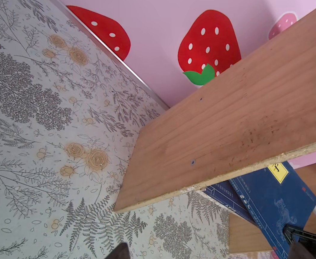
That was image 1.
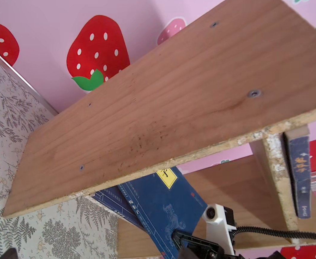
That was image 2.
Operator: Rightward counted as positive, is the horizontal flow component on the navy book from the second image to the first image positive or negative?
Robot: positive
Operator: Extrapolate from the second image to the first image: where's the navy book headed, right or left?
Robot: right
